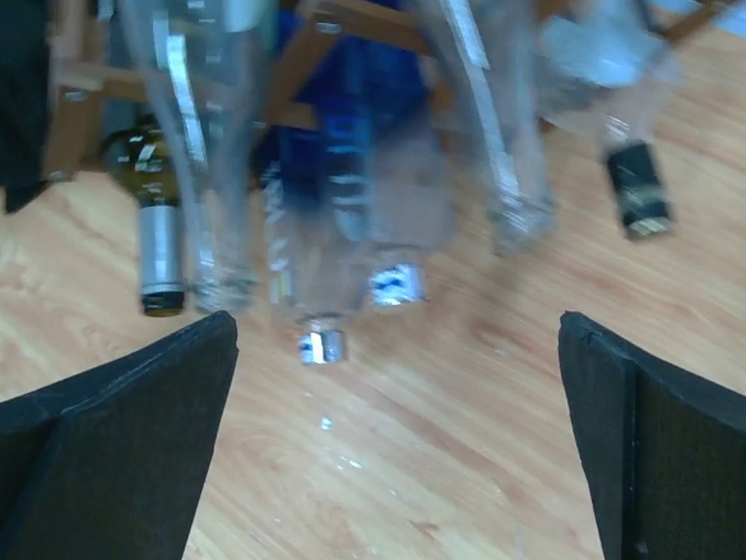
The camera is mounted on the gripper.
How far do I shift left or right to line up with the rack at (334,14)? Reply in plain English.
To be in line with the rack, the fingertips should slide 1.5 inches to the left.
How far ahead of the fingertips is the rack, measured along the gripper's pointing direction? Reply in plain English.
The rack lies ahead of the gripper tips, along the gripper axis, by 7.7 inches.
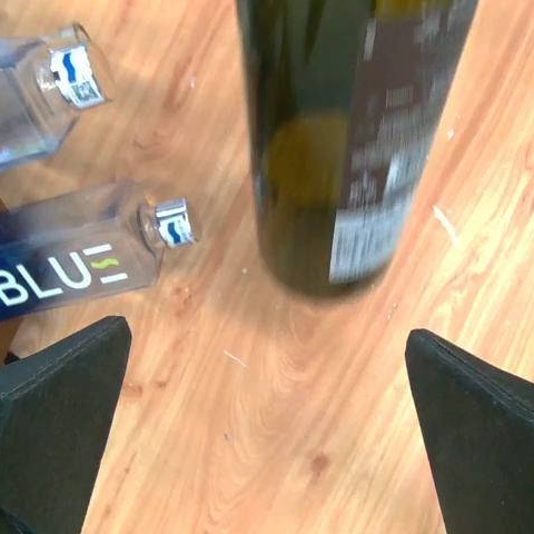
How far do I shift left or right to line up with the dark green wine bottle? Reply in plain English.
To be in line with the dark green wine bottle, the fingertips should slide 0.9 inches to the right.
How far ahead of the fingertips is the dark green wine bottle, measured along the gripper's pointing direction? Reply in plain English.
The dark green wine bottle lies ahead of the gripper tips, along the gripper axis, by 1.9 inches.
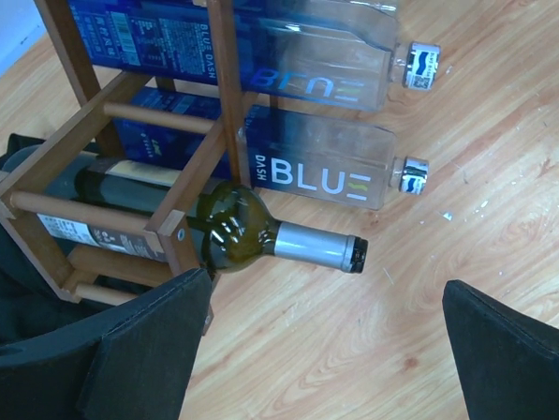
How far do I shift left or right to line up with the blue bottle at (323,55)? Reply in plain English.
To be in line with the blue bottle at (323,55), the fingertips should slide 0.2 inches to the left.
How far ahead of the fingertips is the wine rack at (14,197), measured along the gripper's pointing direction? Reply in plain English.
The wine rack lies ahead of the gripper tips, along the gripper axis, by 3.6 inches.
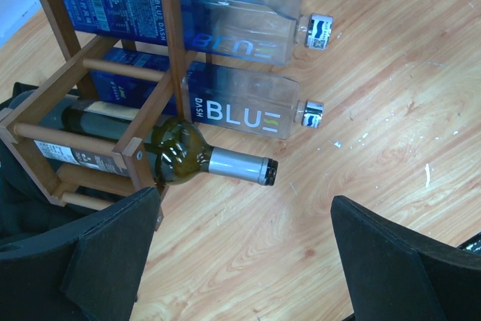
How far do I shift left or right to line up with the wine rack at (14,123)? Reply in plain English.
To be in line with the wine rack, the fingertips should slide 7.8 inches to the left.
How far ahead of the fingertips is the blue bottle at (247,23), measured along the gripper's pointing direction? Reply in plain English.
The blue bottle at (247,23) lies ahead of the gripper tips, along the gripper axis, by 8.1 inches.
